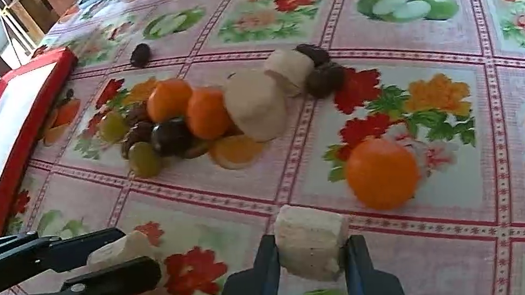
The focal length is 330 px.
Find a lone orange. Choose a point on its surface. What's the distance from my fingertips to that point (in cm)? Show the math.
Where the fingertips would meet: pixel (313, 255), depth: about 12.9 cm
Lone orange: pixel (382, 175), depth: about 15.3 cm
Forward = object depth - fingertip depth = 15.3 - 12.9 = 2.4 cm
Right of the fingertips: about 3.2 cm
Down from the fingertips: about -3.1 cm
Straight-line distance = sqrt(forward^2 + right^2 + down^2) = sqrt(2.4^2 + 3.2^2 + (-3.1)^2) = 5.1 cm
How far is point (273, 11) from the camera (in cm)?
28.2
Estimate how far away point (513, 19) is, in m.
0.214
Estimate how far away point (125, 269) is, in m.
0.140
